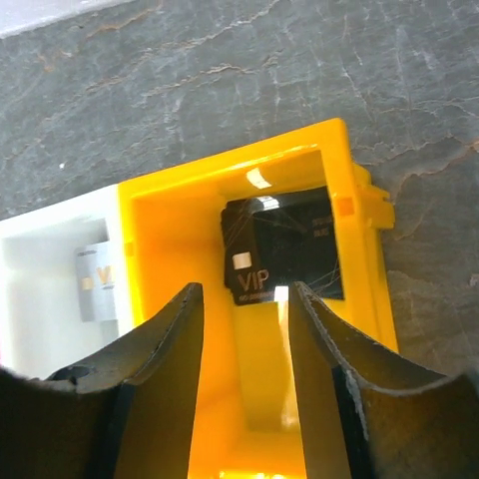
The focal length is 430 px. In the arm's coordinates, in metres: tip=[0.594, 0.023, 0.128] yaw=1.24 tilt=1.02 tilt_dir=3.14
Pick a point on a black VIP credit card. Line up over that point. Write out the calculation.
Black VIP credit card: at (278, 239)
Going straight down, the gripper lands at: (330, 280)
Gap right in the picture ~ -0.030 m
Gap up in the picture ~ 0.022 m
Picture right, in the arm's axes = (cos(yaw), sin(yaw)) = (cos(1.24), sin(1.24)) = (0.325, 0.946)
Picture up, in the arm's axes = (-sin(yaw), cos(yaw)) = (-0.946, 0.325)
Move = gap right * picture right + gap up * picture up = -0.030 * (0.325, 0.946) + 0.022 * (-0.946, 0.325) = (-0.031, -0.021) m
Target = tip + move = (0.594, 0.023) + (-0.031, -0.021) = (0.563, 0.002) m
Distance to move = sqrt((-0.031)**2 + (-0.021)**2) = 0.037 m
Lined up already (within 0.02 m)? 0.037 >= 0.02, so no
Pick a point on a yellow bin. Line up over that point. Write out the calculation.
Yellow bin: at (246, 443)
Going straight down, the gripper lands at: (330, 280)
Gap right in the picture ~ -0.053 m
Gap up in the picture ~ -0.098 m
Picture right, in the arm's axes = (cos(yaw), sin(yaw)) = (cos(1.24), sin(1.24)) = (0.325, 0.946)
Picture up, in the arm's axes = (-sin(yaw), cos(yaw)) = (-0.946, 0.325)
Move = gap right * picture right + gap up * picture up = -0.053 * (0.325, 0.946) + (-0.098) * (-0.946, 0.325) = (0.075, -0.082) m
Target = tip + move = (0.594, 0.023) + (0.075, -0.082) = (0.669, -0.059) m
Distance to move = sqrt(0.075**2 + (-0.082)**2) = 0.111 m
Lined up already (within 0.02 m)? 0.111 >= 0.02, so no
